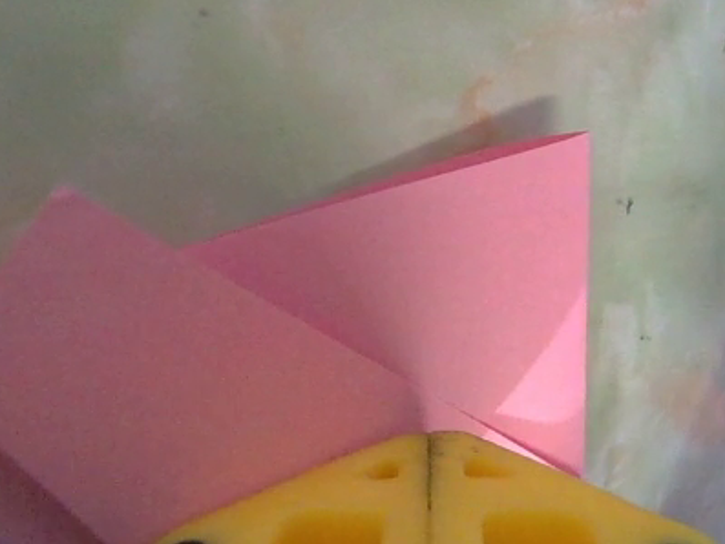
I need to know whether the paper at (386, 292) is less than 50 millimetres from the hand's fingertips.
yes
